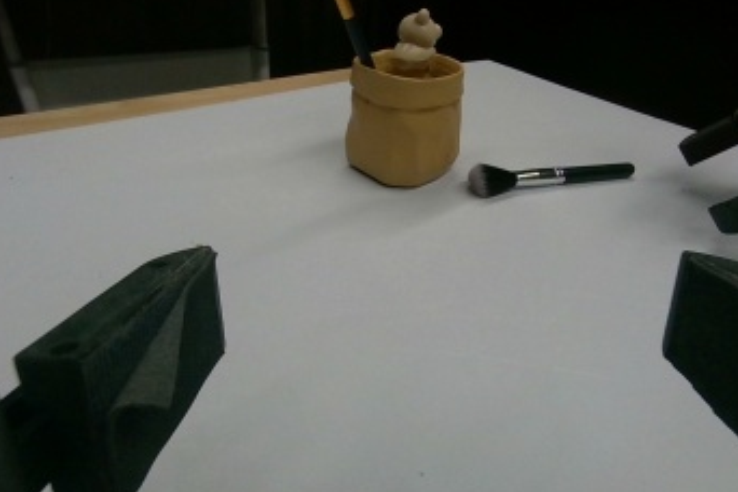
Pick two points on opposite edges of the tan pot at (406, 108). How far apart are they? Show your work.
Real size ≈ 7.4 cm
Opposite edges: (399, 186), (407, 77)
Apparent size = √((407 − 399)² + (186 − 77)²) = 109 px
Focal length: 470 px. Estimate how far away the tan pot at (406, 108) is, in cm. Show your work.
Distance from the camera = focal length × real size / apparent size = 470 × 7.4 / 109 = 31.9 cm
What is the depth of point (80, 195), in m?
0.28
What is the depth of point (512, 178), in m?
0.34
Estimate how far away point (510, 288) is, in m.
0.26
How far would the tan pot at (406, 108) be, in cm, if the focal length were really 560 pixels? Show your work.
Distance from the camera = focal length × real size / apparent size = 560 × 7.4 / 109 = 38.0 cm
